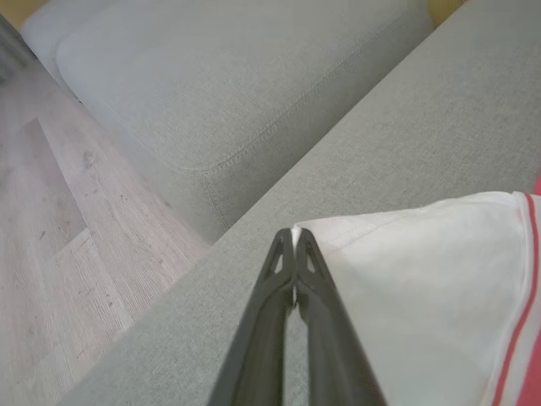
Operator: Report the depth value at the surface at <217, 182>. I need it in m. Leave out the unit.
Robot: 0.372
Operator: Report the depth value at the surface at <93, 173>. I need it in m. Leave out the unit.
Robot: 1.095
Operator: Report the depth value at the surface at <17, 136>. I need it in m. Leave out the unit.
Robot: 1.582
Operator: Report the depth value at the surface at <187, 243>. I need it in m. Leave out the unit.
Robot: 0.745
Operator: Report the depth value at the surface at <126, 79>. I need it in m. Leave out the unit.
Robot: 0.569
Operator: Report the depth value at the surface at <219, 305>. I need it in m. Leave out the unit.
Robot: 0.207
